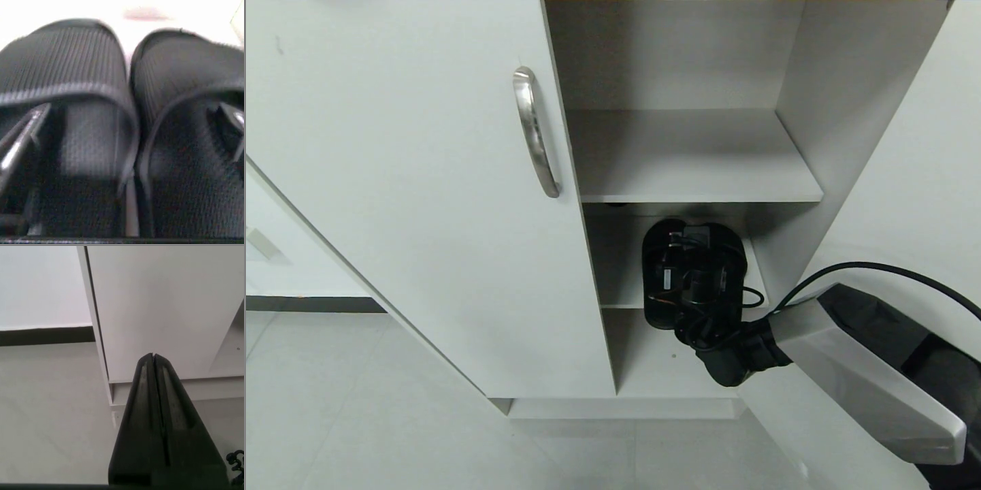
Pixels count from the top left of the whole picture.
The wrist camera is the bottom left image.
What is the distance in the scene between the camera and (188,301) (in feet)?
1.029

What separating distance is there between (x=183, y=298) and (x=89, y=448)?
1.281 ft

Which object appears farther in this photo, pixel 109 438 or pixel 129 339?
pixel 109 438

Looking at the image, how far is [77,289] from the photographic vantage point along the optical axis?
1.825ft

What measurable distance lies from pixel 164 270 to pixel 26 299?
421 millimetres

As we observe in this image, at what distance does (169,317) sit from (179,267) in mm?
79

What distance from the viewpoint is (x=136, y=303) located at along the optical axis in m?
0.315

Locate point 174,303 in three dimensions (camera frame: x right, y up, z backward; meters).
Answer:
(0.075, 0.092, -0.316)

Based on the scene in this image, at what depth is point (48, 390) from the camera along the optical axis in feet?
1.996

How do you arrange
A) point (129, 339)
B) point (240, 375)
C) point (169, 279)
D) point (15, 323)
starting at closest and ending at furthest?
point (169, 279), point (129, 339), point (240, 375), point (15, 323)

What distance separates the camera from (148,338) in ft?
1.222

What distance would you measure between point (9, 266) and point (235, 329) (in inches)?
21.43

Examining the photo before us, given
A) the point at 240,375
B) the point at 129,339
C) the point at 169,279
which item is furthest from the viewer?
the point at 240,375

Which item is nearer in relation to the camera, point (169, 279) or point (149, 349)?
point (169, 279)

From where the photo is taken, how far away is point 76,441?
0.531 m

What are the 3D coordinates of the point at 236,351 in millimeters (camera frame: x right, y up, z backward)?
(265, 37, -497)

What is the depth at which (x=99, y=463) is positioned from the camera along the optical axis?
502 mm

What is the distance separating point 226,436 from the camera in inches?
20.64

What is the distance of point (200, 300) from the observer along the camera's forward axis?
0.313 m

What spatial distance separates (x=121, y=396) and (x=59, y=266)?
1.115ft

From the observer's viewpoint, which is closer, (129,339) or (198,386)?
(129,339)

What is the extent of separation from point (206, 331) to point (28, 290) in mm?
435

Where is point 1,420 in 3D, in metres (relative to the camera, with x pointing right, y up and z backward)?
(-0.299, -0.131, -0.567)
